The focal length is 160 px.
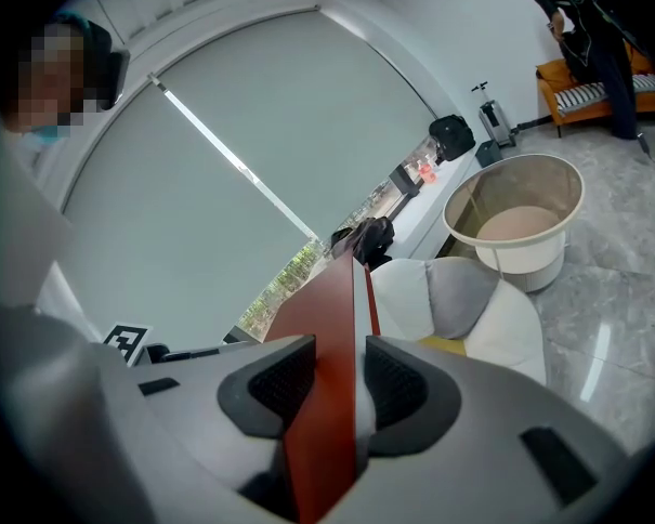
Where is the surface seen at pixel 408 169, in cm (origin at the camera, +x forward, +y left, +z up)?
(112.6, -65.0, 75.4)

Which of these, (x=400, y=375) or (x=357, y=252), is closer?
(x=400, y=375)

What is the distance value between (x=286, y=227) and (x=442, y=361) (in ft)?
2.969

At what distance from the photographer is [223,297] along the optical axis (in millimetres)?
850

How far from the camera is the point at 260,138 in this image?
2.513ft

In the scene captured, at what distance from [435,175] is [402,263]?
3.181ft

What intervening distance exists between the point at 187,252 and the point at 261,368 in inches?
40.26

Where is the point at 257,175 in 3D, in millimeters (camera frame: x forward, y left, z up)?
(800, 389, 465)

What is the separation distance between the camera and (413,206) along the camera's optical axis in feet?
3.455

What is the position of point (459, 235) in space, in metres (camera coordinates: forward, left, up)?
(0.481, -0.474, 0.094)

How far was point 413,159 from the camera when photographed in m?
1.130

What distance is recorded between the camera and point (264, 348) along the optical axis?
8.7 cm

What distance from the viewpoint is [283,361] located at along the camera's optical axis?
0.261 feet

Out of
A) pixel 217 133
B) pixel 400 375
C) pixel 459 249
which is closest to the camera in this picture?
pixel 400 375

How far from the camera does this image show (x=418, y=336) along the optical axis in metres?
0.594

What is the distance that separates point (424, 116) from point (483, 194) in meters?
1.030

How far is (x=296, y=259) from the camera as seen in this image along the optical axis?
1.137m

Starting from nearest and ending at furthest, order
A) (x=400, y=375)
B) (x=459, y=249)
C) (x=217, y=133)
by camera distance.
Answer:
(x=400, y=375)
(x=217, y=133)
(x=459, y=249)

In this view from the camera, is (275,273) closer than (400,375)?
No

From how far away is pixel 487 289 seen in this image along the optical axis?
0.391 m

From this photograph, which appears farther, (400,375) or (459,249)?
(459,249)

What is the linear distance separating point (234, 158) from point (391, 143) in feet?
3.410

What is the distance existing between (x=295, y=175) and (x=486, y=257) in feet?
3.279
